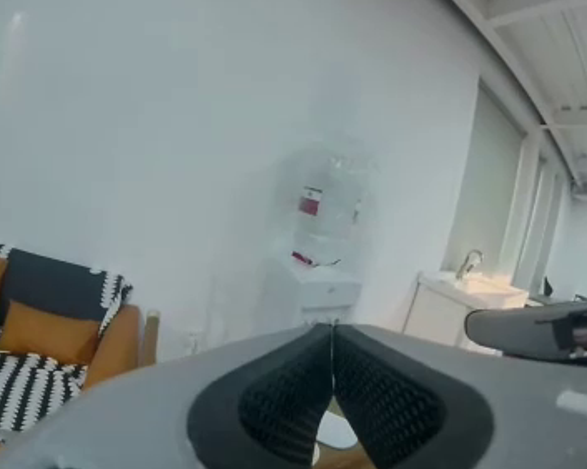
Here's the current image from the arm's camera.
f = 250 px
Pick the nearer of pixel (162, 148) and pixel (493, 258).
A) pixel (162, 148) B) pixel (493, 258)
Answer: A)
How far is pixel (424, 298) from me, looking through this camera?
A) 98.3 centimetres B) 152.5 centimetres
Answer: B)
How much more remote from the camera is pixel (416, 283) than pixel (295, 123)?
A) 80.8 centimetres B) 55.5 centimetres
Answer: B)
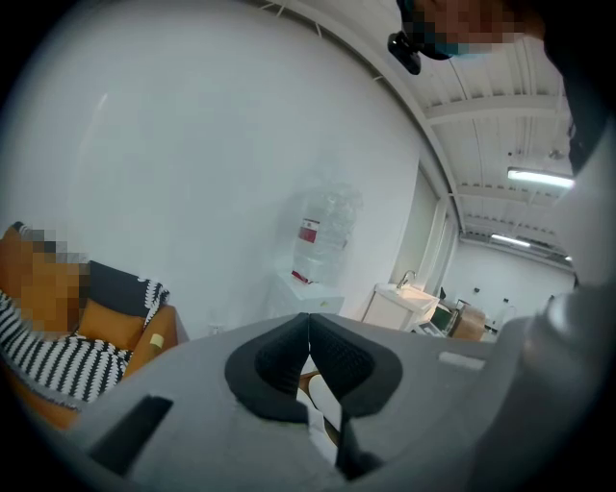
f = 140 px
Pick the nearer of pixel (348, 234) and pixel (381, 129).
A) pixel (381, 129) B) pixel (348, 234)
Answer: B)
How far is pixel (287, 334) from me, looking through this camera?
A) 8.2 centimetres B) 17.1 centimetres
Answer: A)
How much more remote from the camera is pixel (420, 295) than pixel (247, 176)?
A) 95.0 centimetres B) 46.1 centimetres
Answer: A)
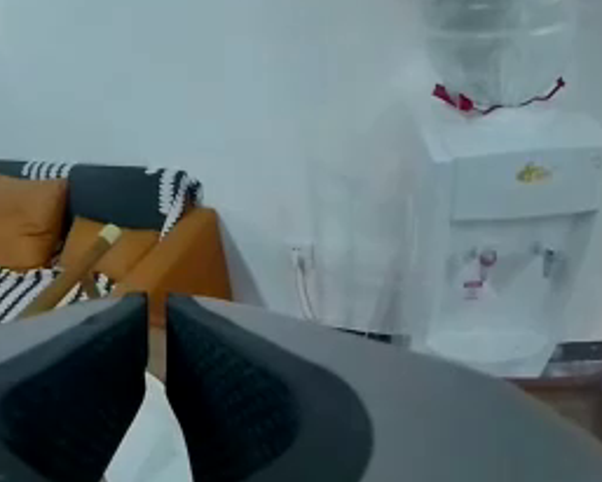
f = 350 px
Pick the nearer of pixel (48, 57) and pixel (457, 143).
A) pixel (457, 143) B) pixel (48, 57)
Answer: A)
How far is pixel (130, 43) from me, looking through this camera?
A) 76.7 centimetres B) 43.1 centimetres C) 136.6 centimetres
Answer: A)
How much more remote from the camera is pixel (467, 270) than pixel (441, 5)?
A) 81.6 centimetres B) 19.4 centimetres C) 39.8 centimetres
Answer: B)
